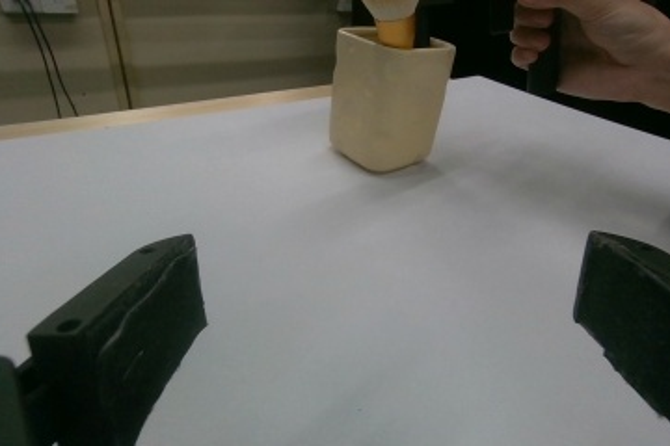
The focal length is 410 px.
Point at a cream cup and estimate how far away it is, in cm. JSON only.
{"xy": [386, 97], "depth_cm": 31.9}
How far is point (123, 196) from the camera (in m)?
0.296
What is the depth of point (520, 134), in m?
0.496
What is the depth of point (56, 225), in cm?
26.1
